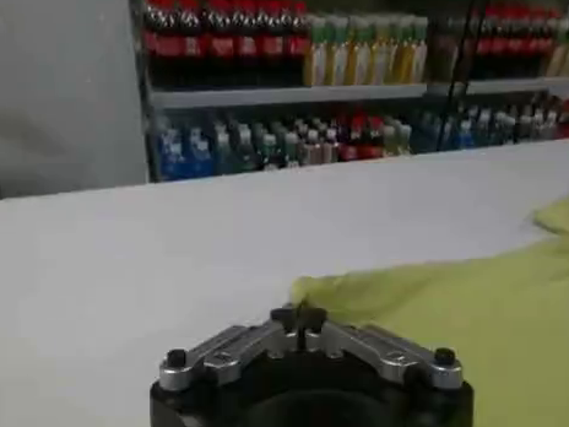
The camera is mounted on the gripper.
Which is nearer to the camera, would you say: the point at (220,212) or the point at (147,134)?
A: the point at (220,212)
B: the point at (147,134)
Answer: A
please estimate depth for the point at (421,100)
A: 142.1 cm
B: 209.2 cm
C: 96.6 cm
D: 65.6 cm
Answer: A
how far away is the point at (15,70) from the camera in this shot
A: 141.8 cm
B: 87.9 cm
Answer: A
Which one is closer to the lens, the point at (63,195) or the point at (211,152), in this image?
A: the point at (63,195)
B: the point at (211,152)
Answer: A
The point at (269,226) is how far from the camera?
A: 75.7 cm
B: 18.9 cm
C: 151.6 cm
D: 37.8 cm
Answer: D
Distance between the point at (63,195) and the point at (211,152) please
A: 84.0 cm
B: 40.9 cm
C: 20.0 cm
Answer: A
